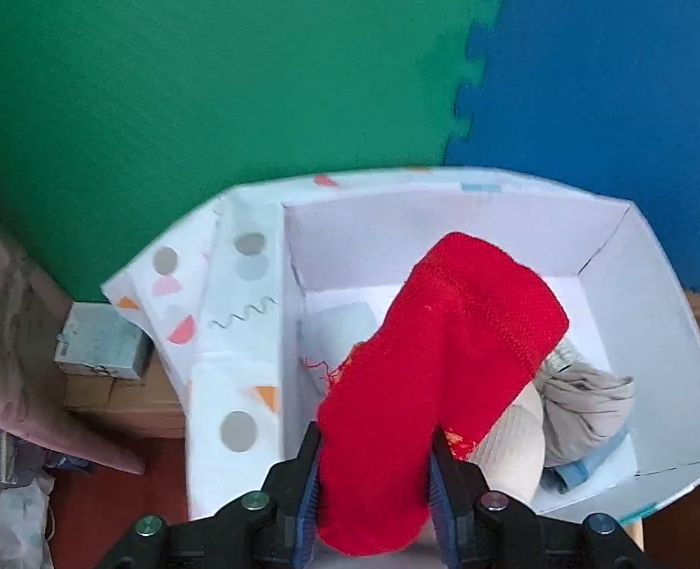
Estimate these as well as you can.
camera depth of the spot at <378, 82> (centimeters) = 31.8
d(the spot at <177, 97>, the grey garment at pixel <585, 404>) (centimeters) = 44.1
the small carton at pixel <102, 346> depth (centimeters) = 51.7
